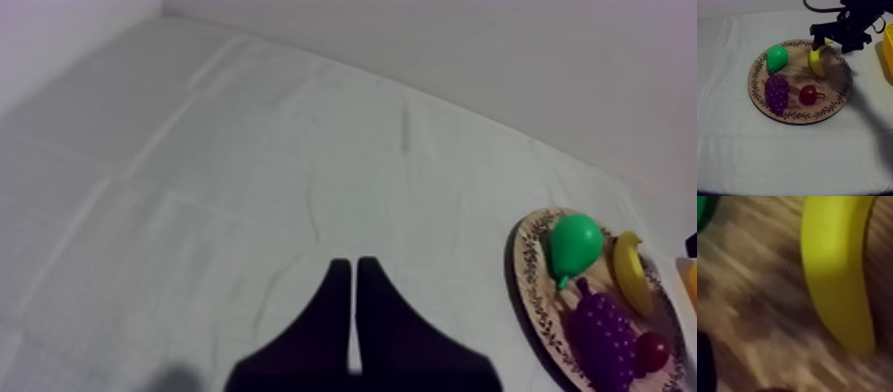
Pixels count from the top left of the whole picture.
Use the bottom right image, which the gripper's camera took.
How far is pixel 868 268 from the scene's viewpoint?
226 millimetres

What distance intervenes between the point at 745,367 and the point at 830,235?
0.112 meters

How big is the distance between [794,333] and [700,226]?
0.091 metres

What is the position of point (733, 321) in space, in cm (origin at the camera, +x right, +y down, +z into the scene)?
(-3.9, 1.7, 26.4)

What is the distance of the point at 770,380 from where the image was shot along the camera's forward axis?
0.259 metres

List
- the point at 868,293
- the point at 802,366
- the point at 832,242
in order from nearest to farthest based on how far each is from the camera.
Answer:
the point at 832,242 < the point at 868,293 < the point at 802,366

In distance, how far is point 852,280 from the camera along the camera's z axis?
0.203 metres

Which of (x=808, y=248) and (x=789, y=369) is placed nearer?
(x=808, y=248)

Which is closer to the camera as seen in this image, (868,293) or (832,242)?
(832,242)

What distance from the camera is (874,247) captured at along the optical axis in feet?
0.730

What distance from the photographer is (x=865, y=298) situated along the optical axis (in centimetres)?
21.1

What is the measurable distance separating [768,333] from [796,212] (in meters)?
0.074

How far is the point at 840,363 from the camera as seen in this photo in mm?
239

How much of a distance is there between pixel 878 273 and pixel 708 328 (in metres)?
0.117

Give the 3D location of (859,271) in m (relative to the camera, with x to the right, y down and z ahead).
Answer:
(0.032, -0.011, 0.207)

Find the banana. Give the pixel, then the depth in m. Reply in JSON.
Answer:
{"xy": [851, 225], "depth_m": 0.195}

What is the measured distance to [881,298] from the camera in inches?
8.84

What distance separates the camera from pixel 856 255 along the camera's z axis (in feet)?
0.667
